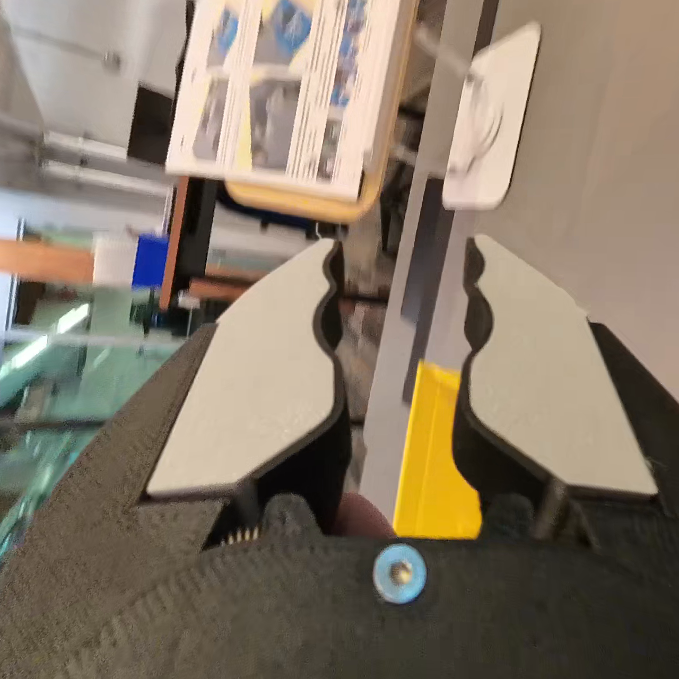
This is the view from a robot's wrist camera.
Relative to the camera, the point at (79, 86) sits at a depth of 3944 millimetres.
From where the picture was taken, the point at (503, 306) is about 91 millimetres away.
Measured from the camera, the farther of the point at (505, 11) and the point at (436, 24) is the point at (436, 24).
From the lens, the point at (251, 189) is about 566 millimetres away.
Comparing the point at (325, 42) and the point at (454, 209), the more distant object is the point at (454, 209).
